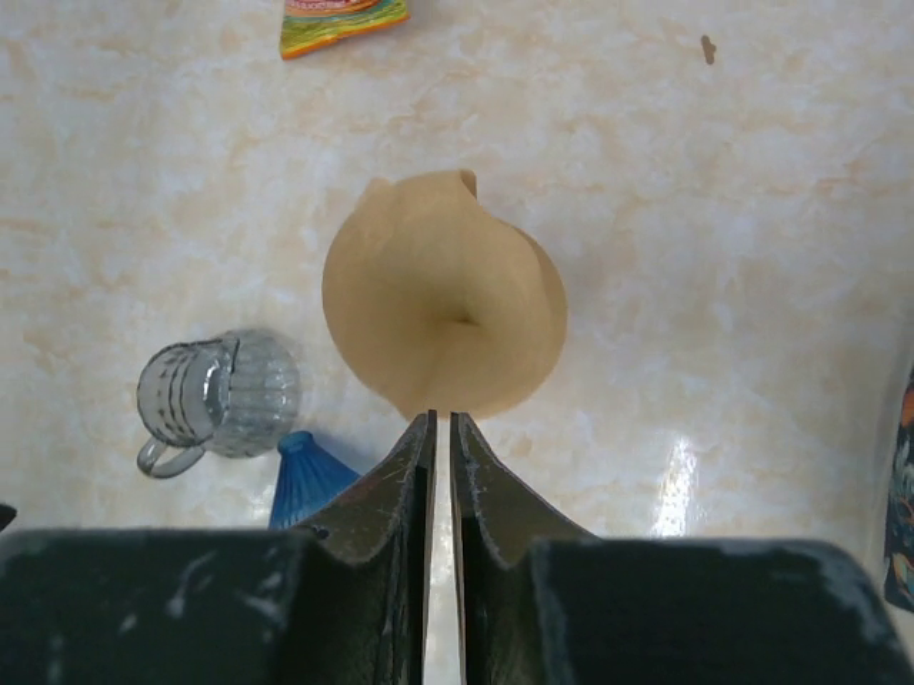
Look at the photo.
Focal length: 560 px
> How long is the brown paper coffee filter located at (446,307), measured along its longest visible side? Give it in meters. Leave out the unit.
0.136
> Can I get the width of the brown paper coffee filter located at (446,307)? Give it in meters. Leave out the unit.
0.096
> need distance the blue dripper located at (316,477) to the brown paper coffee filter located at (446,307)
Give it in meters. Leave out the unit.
0.184
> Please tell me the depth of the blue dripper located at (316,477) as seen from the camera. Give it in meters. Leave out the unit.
0.420
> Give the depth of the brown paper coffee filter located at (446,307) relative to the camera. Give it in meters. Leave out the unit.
0.324
